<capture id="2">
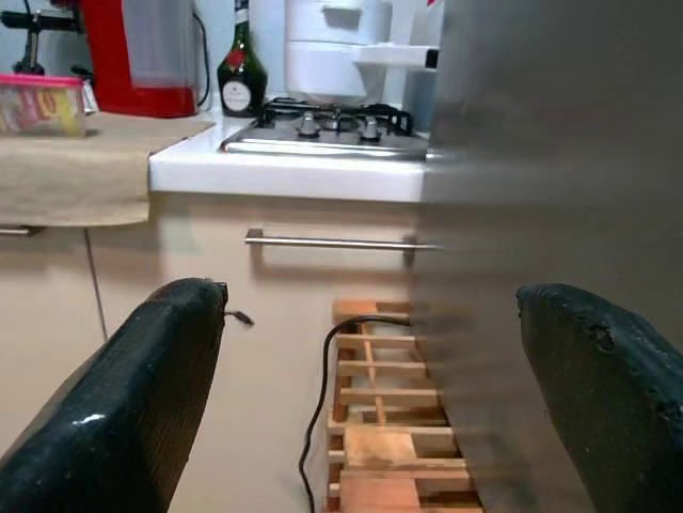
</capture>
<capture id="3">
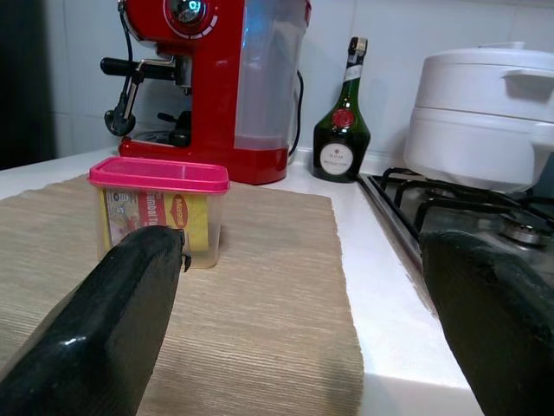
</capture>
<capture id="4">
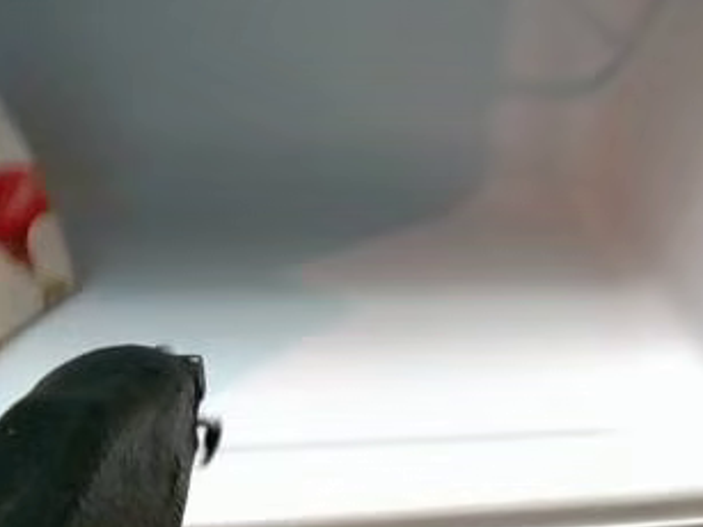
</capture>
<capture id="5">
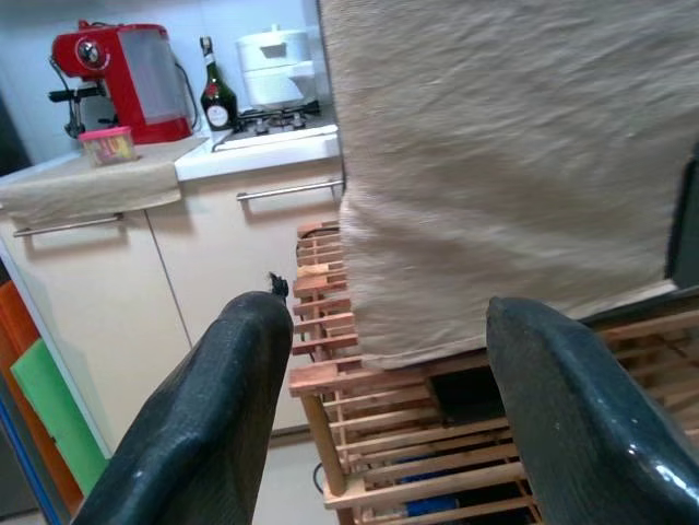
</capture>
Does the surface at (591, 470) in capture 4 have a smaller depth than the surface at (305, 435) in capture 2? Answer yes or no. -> Yes.
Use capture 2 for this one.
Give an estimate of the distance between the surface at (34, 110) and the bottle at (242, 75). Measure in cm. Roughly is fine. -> Approx. 41 centimeters.
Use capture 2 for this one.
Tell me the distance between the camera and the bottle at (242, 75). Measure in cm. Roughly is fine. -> Approx. 81 centimeters.
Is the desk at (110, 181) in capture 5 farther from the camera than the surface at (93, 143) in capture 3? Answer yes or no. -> Yes.
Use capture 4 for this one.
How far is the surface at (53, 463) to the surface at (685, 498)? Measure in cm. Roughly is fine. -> Approx. 24 centimeters.
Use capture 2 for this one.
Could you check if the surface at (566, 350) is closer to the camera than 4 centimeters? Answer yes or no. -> No.
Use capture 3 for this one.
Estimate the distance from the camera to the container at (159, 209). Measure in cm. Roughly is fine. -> Approx. 23 centimeters.
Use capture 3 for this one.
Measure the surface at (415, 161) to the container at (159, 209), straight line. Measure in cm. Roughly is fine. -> Approx. 40 centimeters.
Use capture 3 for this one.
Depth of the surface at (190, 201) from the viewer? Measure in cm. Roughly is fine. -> Approx. 23 centimeters.
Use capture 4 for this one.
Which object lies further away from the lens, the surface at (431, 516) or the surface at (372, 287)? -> The surface at (372, 287).
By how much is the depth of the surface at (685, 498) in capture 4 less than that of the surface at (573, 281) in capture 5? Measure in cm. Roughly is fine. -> 18 centimeters.
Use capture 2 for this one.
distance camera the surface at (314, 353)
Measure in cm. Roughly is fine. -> Approx. 54 centimeters.
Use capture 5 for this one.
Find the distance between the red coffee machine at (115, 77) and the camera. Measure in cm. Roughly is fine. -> Approx. 104 centimeters.
